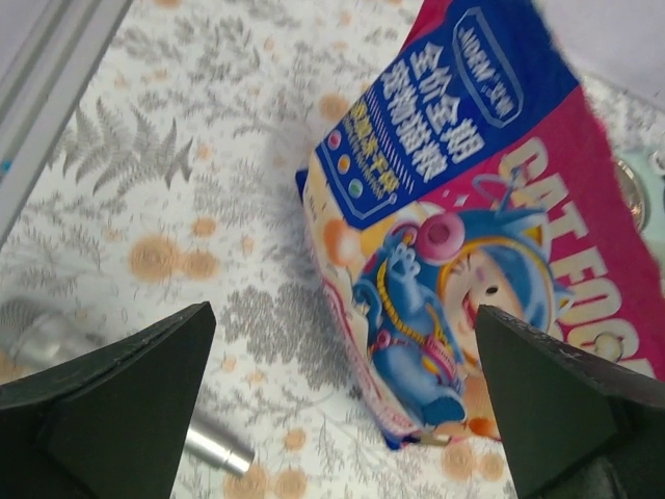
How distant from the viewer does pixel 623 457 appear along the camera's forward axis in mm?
66

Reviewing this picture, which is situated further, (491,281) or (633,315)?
(491,281)

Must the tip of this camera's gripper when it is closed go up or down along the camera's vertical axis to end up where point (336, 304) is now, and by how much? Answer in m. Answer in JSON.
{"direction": "down", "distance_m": 0.025}

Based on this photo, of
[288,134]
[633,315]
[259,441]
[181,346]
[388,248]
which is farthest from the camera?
[288,134]

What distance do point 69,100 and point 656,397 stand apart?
52.0cm

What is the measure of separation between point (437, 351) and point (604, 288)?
10.9 cm

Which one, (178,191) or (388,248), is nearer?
(388,248)

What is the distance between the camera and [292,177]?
48.9cm

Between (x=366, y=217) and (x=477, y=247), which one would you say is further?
(x=366, y=217)

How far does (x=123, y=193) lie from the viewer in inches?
17.06

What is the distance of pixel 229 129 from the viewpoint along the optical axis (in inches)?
19.02

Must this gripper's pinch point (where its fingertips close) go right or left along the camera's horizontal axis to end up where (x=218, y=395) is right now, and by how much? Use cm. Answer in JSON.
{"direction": "left", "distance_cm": 10.7}

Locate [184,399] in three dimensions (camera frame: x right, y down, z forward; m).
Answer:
(-0.040, 0.041, 0.123)

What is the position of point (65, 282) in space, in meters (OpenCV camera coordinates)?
(-0.234, 0.029, 0.399)

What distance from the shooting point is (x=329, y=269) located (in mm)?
366

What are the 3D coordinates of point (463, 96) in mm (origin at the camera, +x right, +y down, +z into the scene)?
(76, -89, 256)

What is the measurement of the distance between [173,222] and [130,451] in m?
0.370

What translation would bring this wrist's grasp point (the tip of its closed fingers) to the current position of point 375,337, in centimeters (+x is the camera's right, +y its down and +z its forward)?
(2.9, 4.6, 18.5)

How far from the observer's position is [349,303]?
1.153 feet

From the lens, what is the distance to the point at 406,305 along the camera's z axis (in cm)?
31.0

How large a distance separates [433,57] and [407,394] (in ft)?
0.728

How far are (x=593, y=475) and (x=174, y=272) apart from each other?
402mm

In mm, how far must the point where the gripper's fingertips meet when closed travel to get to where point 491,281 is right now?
148

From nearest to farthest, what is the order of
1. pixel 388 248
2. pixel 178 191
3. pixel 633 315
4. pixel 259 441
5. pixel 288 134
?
pixel 633 315 < pixel 388 248 < pixel 259 441 < pixel 178 191 < pixel 288 134

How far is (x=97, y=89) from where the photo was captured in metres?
0.454

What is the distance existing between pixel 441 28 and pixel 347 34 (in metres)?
0.334

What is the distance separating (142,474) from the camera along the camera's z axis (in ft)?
0.325
